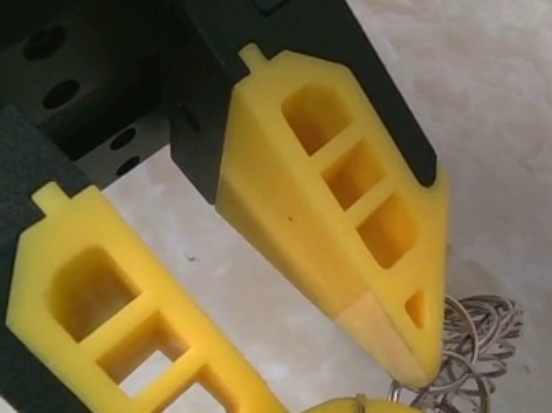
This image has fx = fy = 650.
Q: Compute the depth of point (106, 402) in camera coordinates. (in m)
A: About 0.092 m.
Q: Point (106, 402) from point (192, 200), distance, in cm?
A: That's roughly 24.6 cm.
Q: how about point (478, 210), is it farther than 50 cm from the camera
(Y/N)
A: N
